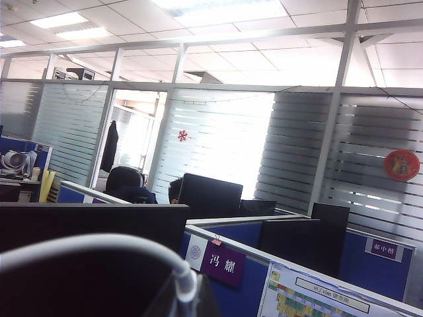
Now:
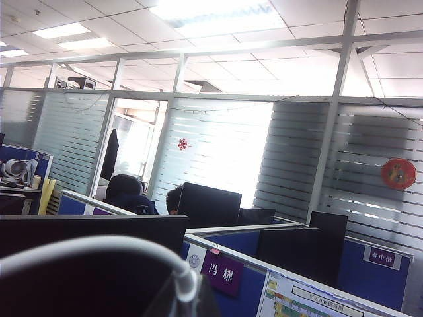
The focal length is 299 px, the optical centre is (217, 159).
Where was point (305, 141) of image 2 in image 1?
[307, 132]
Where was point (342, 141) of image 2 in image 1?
[344, 132]
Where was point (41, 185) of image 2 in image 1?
[40, 177]
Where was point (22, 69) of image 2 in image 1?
[19, 59]
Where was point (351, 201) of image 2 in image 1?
[353, 192]
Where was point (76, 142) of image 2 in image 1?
[75, 133]
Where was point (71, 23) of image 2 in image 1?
[69, 12]
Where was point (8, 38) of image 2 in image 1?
[4, 28]
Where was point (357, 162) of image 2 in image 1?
[359, 153]
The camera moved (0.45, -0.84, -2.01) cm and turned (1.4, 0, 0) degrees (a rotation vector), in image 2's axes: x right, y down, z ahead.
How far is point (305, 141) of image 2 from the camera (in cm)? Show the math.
Match in image 1: (307, 132)
Lens distortion: small
With the camera's turn undone = (307, 132) rotated by (-1.4, 0, 0) degrees = (307, 139)
Shift in x = 307 - 305 = 2 px, too small to triangulate
Estimated depth ≈ 192.8 cm
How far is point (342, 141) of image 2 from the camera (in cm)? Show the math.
Match in image 1: (344, 132)
Lens distortion: small
With the camera's turn undone = (344, 132) rotated by (-1.4, 0, 0) degrees = (344, 139)
Shift in x = 344 - 342 = 2 px, too small to triangulate
Estimated depth ≈ 180.0 cm
